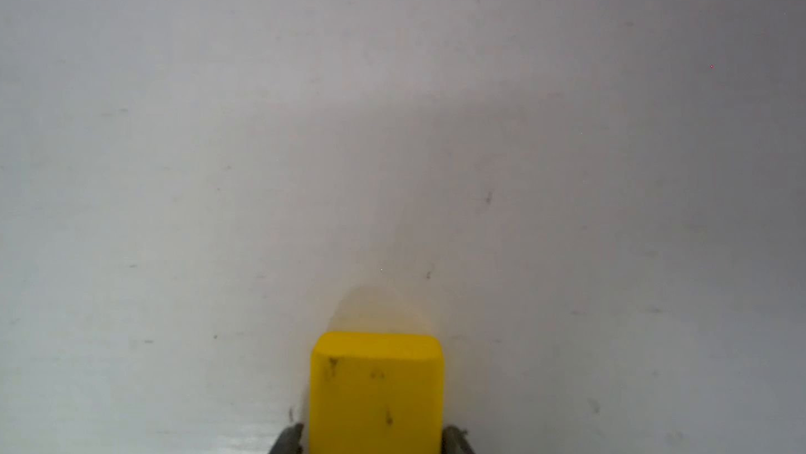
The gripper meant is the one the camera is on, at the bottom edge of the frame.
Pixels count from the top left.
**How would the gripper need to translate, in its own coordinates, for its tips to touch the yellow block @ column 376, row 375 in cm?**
left: 0.1 centimeters, up: 3.0 centimeters, back: 0.6 centimeters

